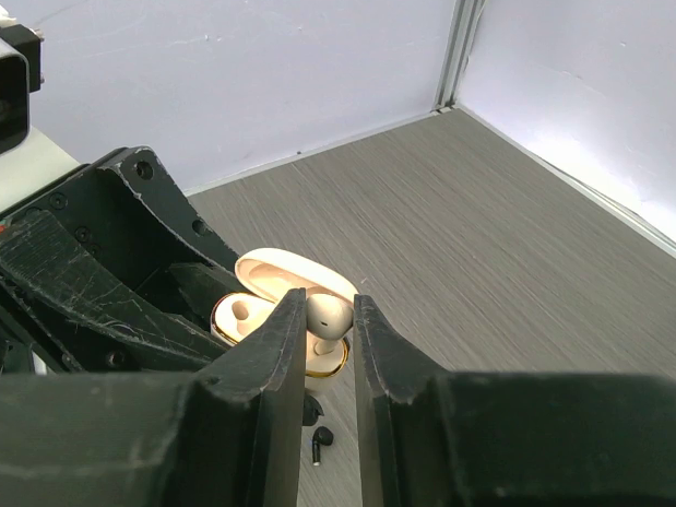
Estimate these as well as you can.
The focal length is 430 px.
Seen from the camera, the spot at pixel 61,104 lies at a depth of 0.496 meters.
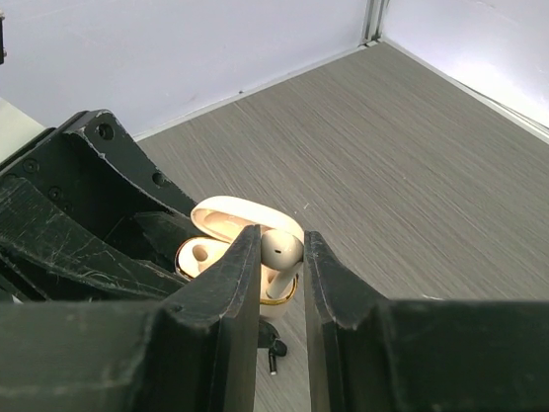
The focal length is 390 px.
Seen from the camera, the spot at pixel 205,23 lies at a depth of 0.593 meters.
